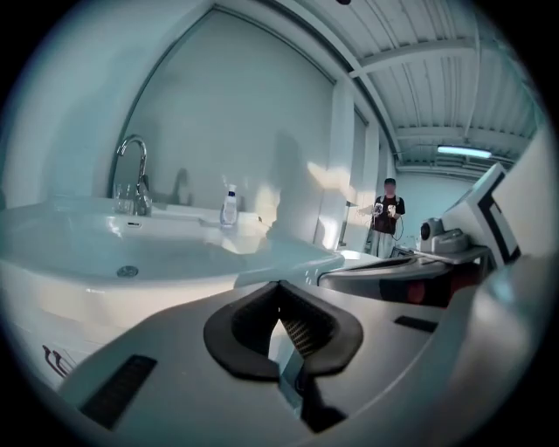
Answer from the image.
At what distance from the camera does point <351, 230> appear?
From where the picture was taken, point <351, 230> is about 1854 millimetres away.

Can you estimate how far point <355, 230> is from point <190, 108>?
The distance from point <190, 108> to point <355, 230> is 2230 millimetres.

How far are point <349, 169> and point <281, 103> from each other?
The real-world distance between point <349, 169> and point <281, 103> is approximately 870 millimetres.

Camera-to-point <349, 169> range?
Point <349, 169> sits 1178 millimetres from the camera.

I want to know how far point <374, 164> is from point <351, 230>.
The real-world distance between point <374, 164> and point <351, 230> is approximately 1073 millimetres.

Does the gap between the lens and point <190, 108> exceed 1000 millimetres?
No

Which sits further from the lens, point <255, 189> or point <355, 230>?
Of point <355, 230> and point <255, 189>, the one sitting further away is point <355, 230>.

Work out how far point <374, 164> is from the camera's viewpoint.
Looking through the camera, point <374, 164> is about 1639 millimetres away.

